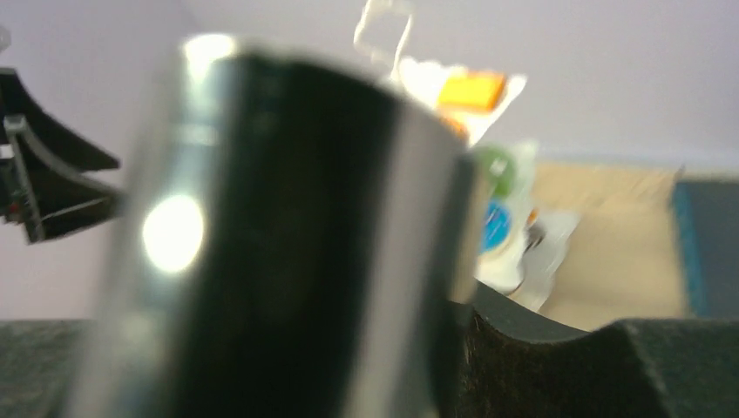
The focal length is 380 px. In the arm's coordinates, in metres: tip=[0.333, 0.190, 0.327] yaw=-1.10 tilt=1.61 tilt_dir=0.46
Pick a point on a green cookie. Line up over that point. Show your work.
Green cookie: at (493, 158)
Spot straight below the gripper: below the picture
Gap right in the picture ≈ 0.059 m
Gap up in the picture ≈ 0.213 m
Picture right, in the arm's axes = (cos(yaw), sin(yaw)) = (cos(-1.10), sin(-1.10)) = (0.454, -0.891)
Picture up, in the arm's axes = (-sin(yaw), cos(yaw)) = (0.891, 0.454)
Move = gap right × picture right + gap up × picture up = 0.059 × (0.454, -0.891) + 0.213 × (0.891, 0.454) = (0.217, 0.044) m
Goal = tip + move = (0.333, 0.190) + (0.217, 0.044) = (0.550, 0.234) m
Distance to move = √(0.217² + 0.044²) = 0.221 m
Lined up before moving (within 0.02 m)? 0.221 ≥ 0.02, so no
